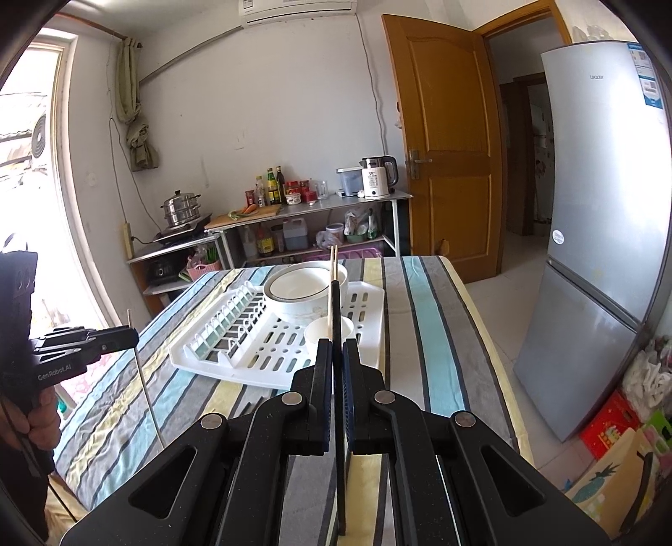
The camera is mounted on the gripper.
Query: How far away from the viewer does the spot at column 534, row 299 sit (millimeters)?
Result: approximately 1481 mm
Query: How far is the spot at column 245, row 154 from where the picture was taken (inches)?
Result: approximately 62.6 in
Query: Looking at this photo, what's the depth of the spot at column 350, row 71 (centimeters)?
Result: approximately 137.9 cm
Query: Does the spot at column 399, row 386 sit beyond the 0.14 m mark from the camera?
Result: yes
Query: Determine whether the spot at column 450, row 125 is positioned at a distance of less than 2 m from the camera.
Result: yes
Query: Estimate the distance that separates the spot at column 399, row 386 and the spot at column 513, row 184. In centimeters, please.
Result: approximately 310.0 cm
